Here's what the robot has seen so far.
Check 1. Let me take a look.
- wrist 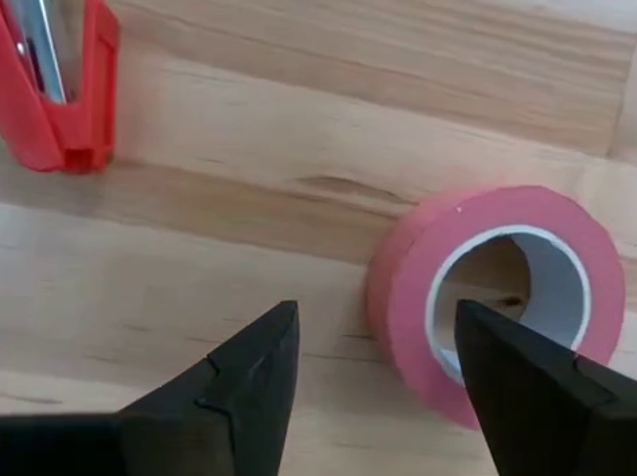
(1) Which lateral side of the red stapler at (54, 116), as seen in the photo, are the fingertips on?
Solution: Right.
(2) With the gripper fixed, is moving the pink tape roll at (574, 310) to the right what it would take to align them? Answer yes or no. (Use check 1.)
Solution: No.
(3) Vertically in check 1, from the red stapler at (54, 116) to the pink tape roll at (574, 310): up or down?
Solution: Down.
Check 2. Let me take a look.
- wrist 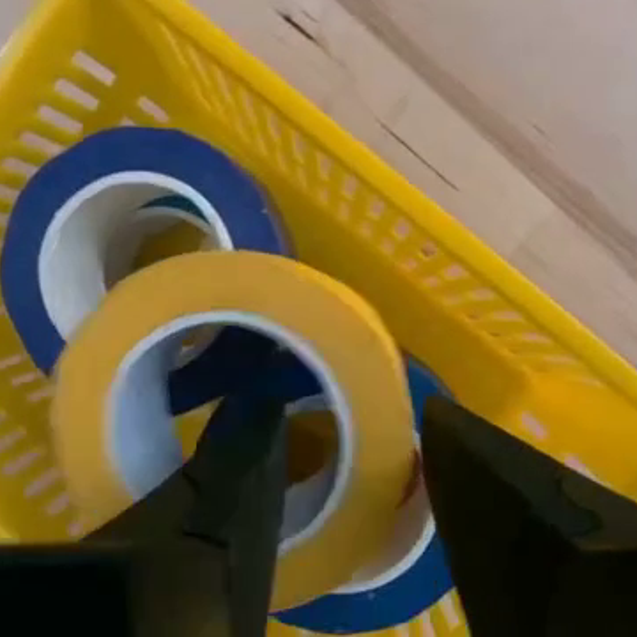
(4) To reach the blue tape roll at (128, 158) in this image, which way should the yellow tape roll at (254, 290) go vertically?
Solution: Up.
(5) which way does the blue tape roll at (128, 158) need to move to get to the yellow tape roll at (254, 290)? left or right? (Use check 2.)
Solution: Right.
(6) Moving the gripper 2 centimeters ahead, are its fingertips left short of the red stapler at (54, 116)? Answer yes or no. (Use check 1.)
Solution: No.
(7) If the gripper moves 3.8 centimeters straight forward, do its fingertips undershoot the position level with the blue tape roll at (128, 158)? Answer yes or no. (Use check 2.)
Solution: No.
